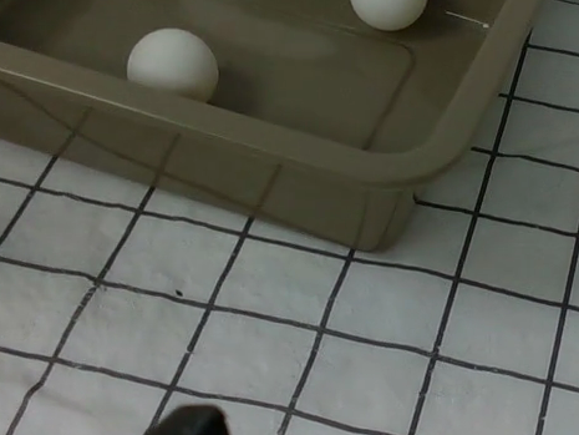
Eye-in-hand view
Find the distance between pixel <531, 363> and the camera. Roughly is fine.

46 cm

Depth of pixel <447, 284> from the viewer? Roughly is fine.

49 cm

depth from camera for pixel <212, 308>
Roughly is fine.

48 cm

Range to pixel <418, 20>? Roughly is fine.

60 cm

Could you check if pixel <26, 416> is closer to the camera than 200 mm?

no

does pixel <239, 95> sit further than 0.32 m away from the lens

yes

